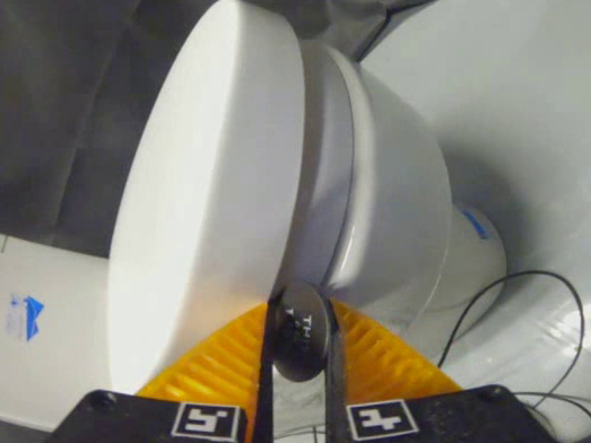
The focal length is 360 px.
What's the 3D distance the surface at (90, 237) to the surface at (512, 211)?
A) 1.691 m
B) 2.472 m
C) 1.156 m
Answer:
C)
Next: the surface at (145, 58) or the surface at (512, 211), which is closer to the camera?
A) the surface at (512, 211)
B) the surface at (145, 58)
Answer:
A)
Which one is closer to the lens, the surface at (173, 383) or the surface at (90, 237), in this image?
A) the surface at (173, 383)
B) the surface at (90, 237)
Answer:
A)
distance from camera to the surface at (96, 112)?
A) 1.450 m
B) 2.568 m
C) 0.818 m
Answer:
C)
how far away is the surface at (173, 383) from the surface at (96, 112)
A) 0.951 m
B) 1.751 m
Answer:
A)
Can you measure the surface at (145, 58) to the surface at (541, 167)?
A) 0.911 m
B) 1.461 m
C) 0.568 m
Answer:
A)
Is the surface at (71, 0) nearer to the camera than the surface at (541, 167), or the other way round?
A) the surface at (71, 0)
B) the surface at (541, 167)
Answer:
B)
